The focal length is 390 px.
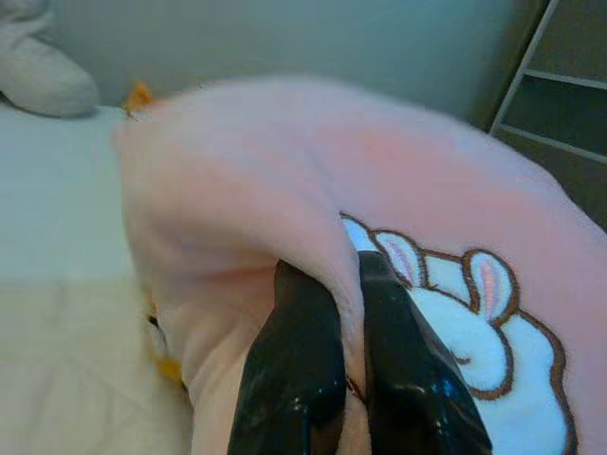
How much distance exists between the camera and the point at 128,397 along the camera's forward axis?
307 mm

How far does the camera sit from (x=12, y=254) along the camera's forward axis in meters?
0.43

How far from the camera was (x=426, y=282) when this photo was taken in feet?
0.37

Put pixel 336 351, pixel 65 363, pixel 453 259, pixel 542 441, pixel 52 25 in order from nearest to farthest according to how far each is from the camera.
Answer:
pixel 336 351, pixel 542 441, pixel 453 259, pixel 65 363, pixel 52 25

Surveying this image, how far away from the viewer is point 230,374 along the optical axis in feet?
0.33

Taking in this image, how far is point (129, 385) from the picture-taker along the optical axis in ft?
1.04

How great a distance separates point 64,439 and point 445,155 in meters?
0.31

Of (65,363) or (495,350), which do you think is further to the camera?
(65,363)

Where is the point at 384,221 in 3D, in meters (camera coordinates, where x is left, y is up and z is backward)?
(-0.026, 0.003, -0.128)

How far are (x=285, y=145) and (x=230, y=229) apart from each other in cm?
4.0

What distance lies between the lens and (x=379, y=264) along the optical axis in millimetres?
83

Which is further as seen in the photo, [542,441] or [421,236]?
[421,236]

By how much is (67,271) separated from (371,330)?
45.1 cm

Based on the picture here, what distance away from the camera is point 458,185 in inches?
5.90

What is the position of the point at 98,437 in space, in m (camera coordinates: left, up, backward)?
(0.151, -0.150, -0.275)

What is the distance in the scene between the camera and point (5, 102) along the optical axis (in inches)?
33.24

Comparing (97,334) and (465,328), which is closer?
(465,328)

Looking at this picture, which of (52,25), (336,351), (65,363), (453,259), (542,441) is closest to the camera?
(336,351)

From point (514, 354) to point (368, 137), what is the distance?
0.09 m

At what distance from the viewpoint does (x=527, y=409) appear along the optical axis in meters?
0.09

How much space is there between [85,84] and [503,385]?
3.411ft

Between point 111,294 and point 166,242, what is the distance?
13.25 inches

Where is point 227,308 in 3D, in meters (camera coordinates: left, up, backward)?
(0.023, -0.022, -0.109)
